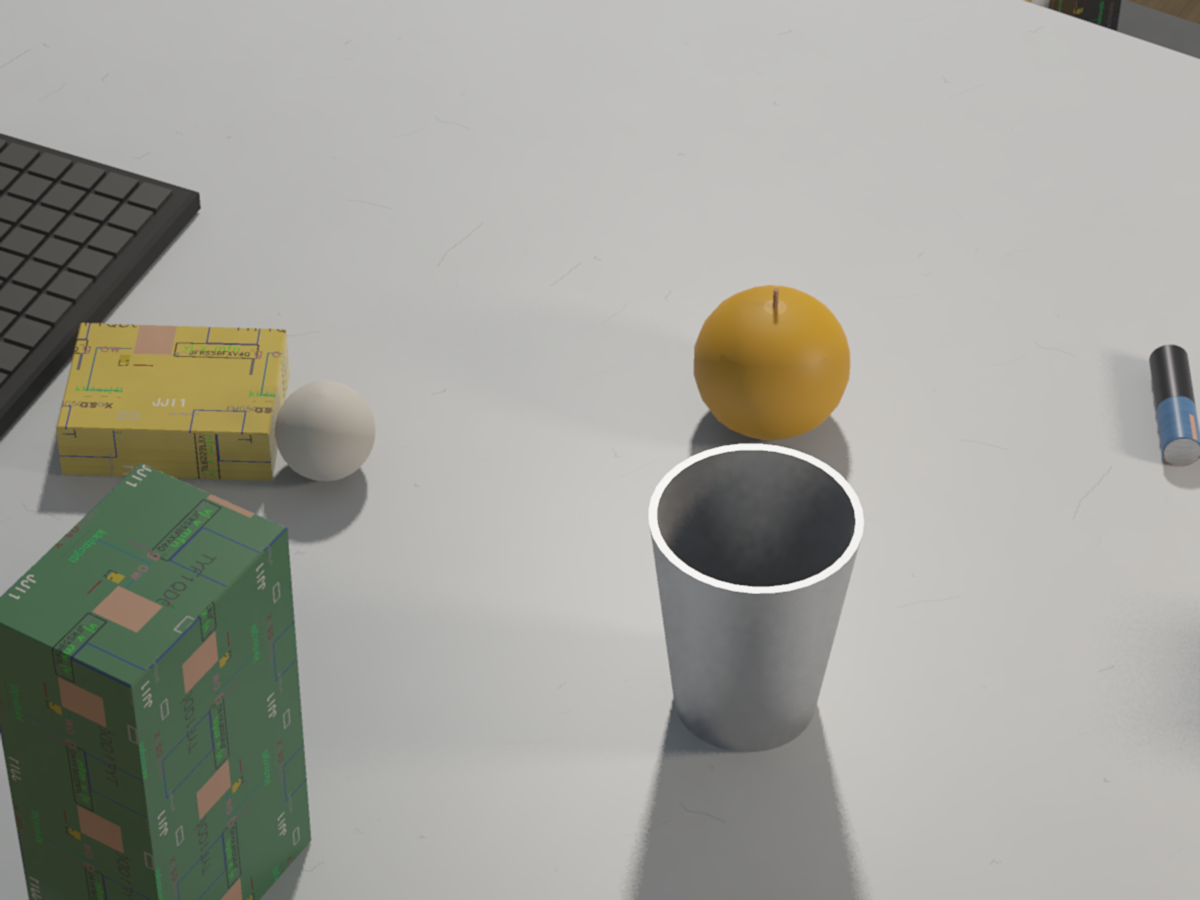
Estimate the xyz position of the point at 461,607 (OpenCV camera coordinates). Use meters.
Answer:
(-0.060, 0.068, 1.389)

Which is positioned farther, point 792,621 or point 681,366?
point 681,366

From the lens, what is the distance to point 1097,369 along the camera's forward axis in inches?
59.42

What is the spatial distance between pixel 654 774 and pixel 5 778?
267mm

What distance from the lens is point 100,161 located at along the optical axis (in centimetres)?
161.9

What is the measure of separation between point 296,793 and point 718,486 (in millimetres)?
214

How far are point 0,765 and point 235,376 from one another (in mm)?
228

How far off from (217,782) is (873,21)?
69.3 cm

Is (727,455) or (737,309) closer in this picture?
(727,455)

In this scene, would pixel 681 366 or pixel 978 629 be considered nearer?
pixel 978 629

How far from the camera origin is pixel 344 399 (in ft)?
4.67

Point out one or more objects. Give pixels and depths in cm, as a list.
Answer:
- cup (744, 634): 126.8 cm
- battery (1175, 405): 146.4 cm

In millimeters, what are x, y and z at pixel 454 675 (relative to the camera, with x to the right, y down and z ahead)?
(-62, 96, 1359)

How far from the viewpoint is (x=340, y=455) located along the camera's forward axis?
1.42m

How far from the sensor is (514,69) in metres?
1.68

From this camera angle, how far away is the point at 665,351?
1.51m

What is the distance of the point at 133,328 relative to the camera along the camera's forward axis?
1478mm

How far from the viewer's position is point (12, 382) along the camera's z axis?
57.98 inches
